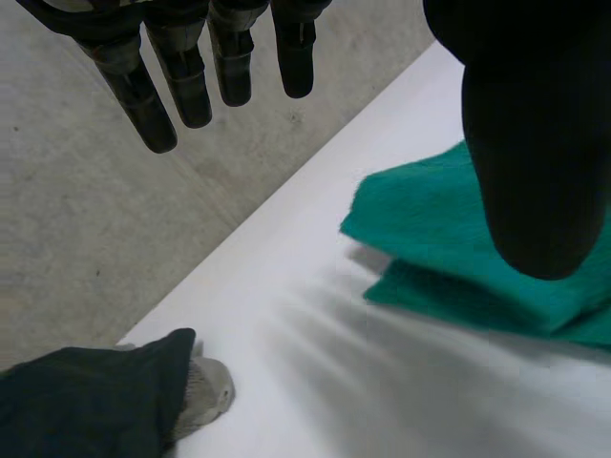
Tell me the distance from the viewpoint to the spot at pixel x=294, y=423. Approximately 231 mm
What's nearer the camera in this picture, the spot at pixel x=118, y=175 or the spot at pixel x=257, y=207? The spot at pixel x=118, y=175
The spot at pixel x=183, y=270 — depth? Approximately 634 mm
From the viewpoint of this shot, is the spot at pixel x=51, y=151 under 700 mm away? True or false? True
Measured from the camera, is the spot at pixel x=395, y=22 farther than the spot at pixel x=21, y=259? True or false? True
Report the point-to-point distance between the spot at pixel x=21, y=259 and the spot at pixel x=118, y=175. Approximately 178 mm
